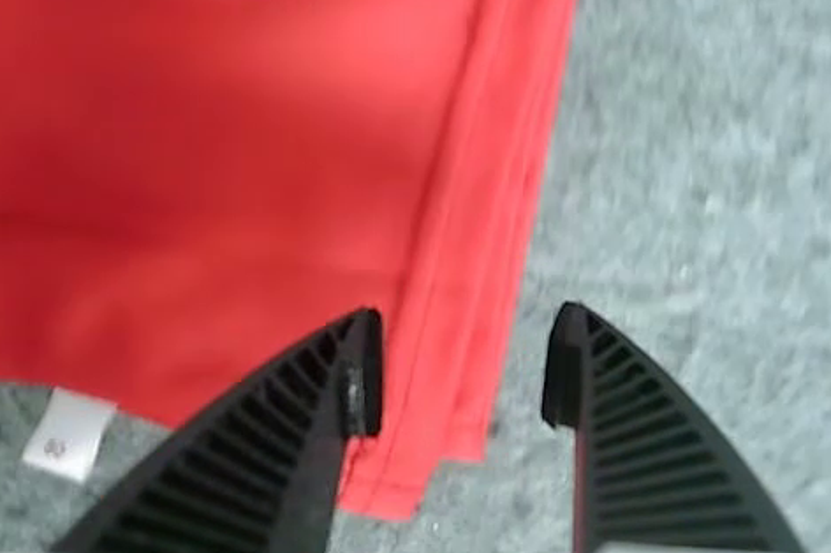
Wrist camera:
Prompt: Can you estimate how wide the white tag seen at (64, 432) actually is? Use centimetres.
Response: 1.5 cm

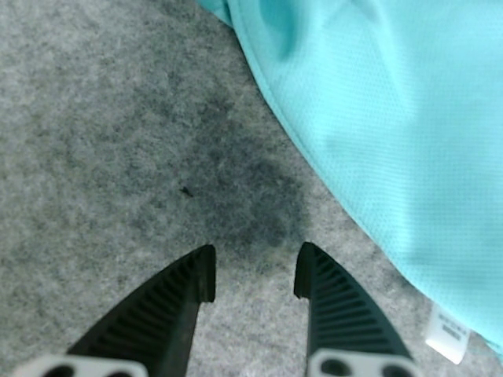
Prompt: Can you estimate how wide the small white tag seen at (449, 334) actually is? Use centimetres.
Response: 1.9 cm

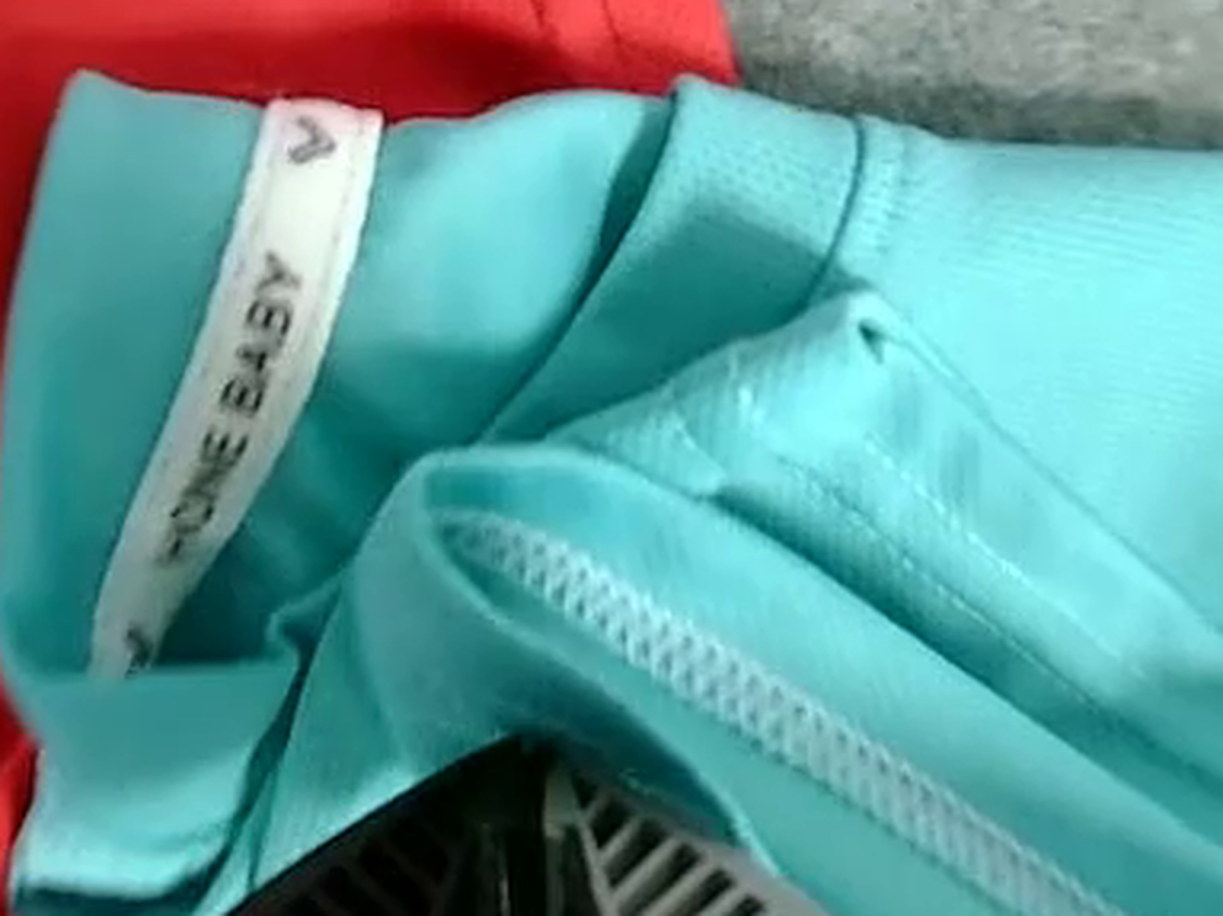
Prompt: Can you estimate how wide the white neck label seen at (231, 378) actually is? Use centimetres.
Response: 1.1 cm

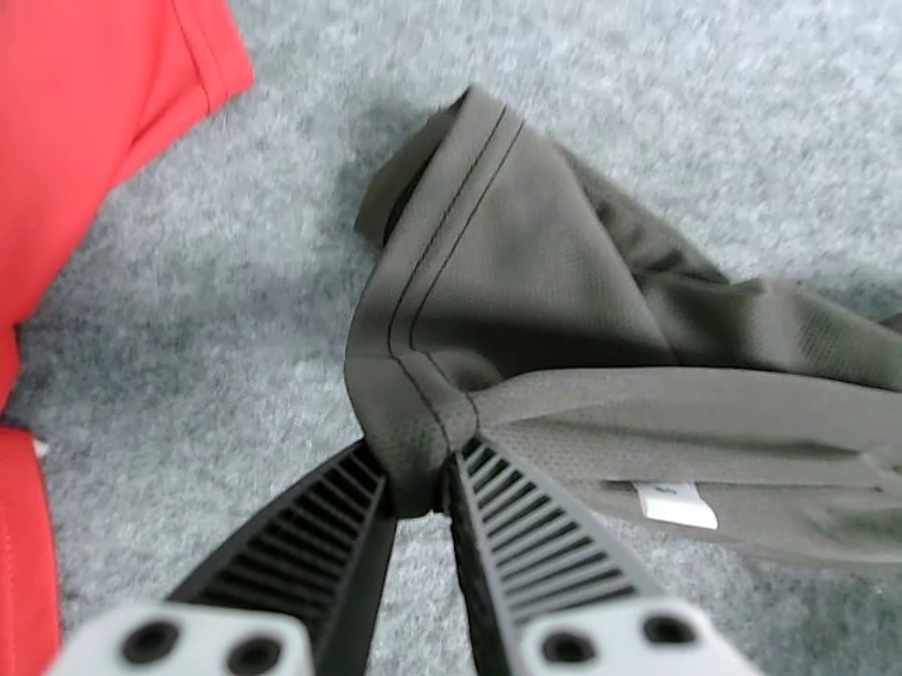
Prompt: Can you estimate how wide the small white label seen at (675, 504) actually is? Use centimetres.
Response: 1.1 cm

